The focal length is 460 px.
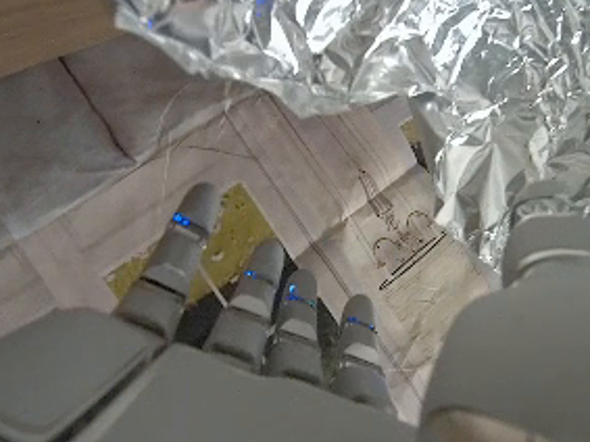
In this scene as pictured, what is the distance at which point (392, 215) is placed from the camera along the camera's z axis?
0.480 m

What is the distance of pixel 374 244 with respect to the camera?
1.528 ft

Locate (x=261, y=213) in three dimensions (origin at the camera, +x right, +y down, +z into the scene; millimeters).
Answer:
(-30, -4, 449)

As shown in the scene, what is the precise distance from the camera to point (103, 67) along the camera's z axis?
45.5 centimetres

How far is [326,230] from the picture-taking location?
456 mm

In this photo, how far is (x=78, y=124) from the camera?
43.5cm

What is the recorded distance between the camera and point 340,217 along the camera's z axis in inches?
18.19

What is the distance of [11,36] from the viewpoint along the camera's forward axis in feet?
1.274

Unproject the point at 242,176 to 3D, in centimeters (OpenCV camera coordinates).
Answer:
(-4.8, -3.7, 45.7)

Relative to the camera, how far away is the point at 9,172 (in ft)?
1.353

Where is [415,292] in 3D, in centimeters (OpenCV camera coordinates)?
(12.4, 6.9, 45.9)

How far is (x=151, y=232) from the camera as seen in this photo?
0.432 m
